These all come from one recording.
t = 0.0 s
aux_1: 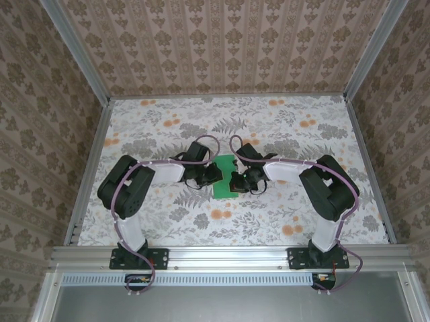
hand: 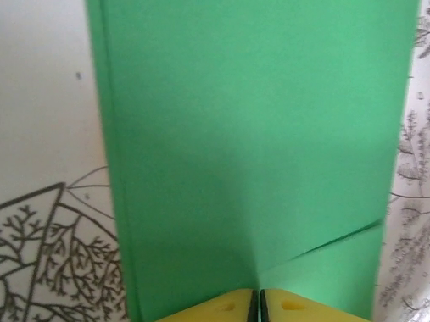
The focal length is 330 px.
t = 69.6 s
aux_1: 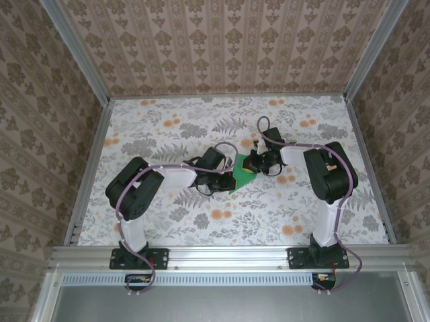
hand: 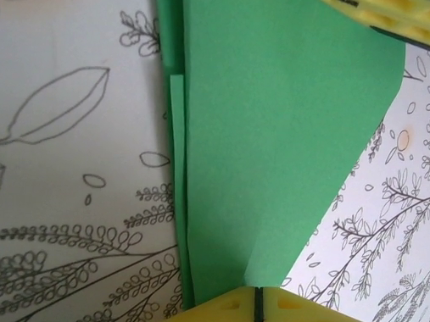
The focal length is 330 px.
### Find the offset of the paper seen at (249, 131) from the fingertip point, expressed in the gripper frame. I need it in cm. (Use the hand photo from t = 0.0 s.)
Left: 0.2 cm, up: 4.8 cm, forward: 0.7 cm.

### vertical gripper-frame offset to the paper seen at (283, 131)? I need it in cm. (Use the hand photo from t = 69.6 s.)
Up: 4.5 cm.

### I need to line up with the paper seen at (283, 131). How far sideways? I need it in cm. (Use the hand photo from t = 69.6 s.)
Right: 0.7 cm.

